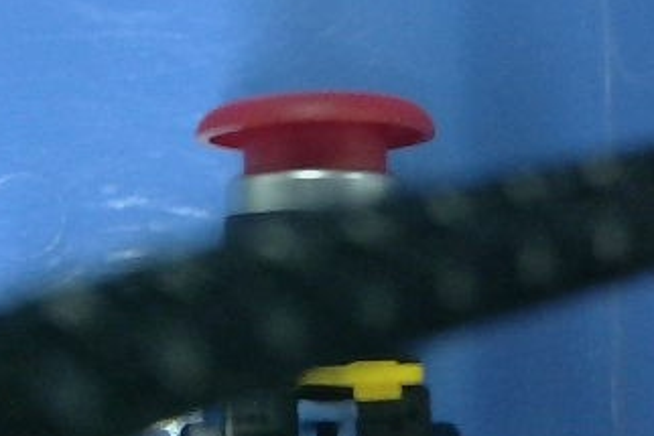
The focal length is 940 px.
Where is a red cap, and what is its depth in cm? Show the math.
Pixel: (315, 130)
Edge pixels: (198, 134), (433, 130)
Size in the image = sqrt((433 - 198)**2 + (134 - 130)**2) = 235 px
Actual size ~ 3.5 cm
Distance from the camera = focal length * actual size / size in the image = 940 * 3.5 / 235 = 14.0 cm
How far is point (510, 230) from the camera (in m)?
0.109
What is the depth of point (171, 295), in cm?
8.9
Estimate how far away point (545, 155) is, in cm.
17.2
